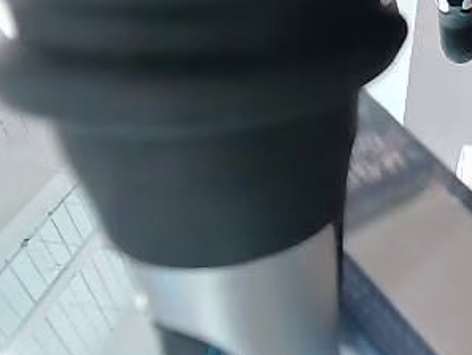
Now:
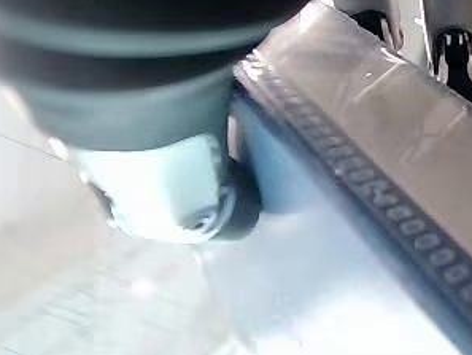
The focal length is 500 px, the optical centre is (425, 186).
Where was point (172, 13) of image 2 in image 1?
on the gripper
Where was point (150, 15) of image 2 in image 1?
on the gripper
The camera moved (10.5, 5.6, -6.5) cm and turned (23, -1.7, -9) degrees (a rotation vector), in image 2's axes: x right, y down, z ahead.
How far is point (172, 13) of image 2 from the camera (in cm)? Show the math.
In image 1: it moves with the camera, so can't triangulate
Depth ~ 6.8 cm
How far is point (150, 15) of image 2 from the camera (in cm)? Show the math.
In image 1: it moves with the camera, so can't triangulate
Depth ~ 6.7 cm
